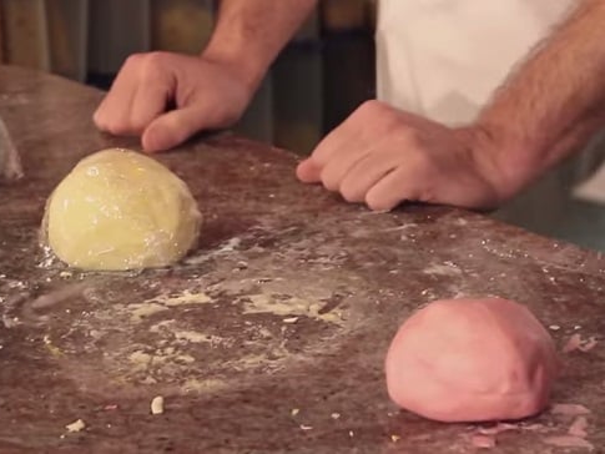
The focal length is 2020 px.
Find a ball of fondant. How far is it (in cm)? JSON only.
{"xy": [472, 362], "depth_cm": 123.8}
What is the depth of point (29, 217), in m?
1.604
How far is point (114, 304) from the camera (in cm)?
141.6
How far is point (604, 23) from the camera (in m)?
1.657
